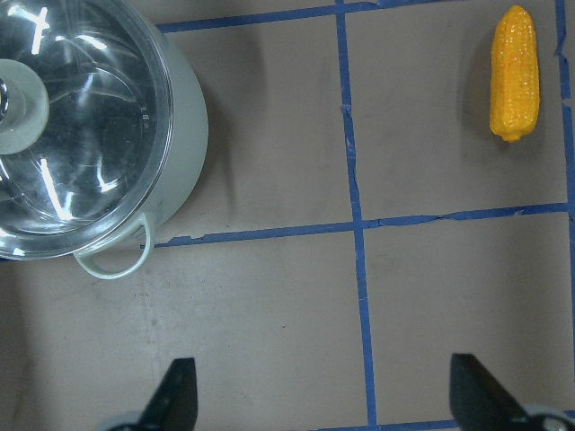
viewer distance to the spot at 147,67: 13 inches.
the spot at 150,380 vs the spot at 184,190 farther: The spot at 150,380.
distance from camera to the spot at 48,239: 14 inches.
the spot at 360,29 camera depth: 18 inches.
